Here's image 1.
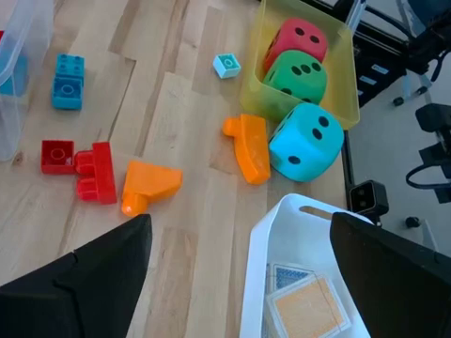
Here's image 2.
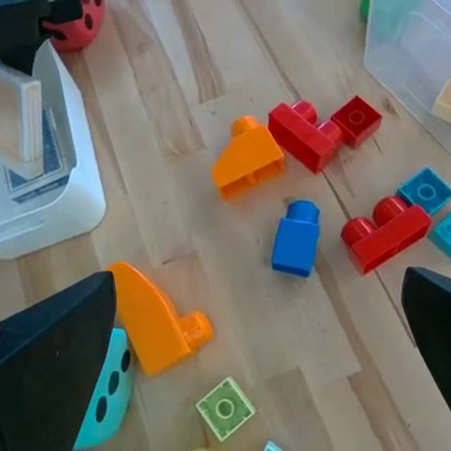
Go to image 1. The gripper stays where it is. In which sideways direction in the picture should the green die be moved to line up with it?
left
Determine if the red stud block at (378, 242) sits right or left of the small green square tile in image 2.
right
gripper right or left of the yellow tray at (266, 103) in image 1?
left
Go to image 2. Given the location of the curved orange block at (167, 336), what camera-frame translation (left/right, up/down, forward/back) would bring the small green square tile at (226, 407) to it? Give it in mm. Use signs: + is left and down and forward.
(46, -50, 12)
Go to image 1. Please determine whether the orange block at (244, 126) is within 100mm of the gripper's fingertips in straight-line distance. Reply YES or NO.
NO
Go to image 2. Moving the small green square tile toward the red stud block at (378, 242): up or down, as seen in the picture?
up
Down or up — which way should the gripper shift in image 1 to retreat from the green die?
down
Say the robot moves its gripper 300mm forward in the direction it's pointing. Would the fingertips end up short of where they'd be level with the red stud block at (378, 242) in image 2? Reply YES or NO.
NO
